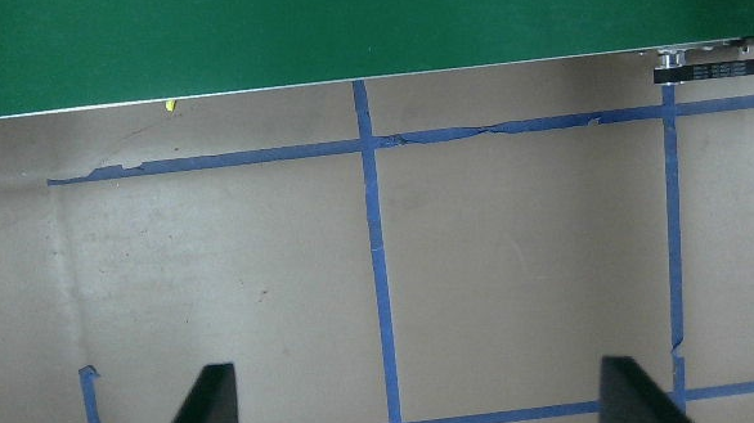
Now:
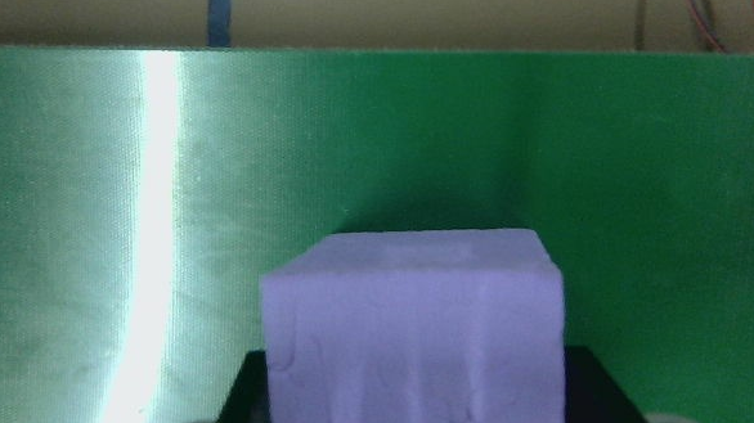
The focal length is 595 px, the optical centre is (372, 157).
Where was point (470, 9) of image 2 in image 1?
out of view
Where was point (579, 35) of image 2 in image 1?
out of view
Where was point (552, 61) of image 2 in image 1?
out of view
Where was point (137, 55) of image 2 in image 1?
out of view
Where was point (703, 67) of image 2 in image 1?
out of view
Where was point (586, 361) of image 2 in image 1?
on the gripper
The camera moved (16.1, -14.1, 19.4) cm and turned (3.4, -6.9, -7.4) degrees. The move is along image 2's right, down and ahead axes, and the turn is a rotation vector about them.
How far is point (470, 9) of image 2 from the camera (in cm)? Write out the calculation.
Same point in image 1: out of view, so can't triangulate
Estimated depth ~ 23.8 cm
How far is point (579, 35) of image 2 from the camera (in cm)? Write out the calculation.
Same point in image 1: out of view, so can't triangulate
Estimated depth ~ 23.4 cm
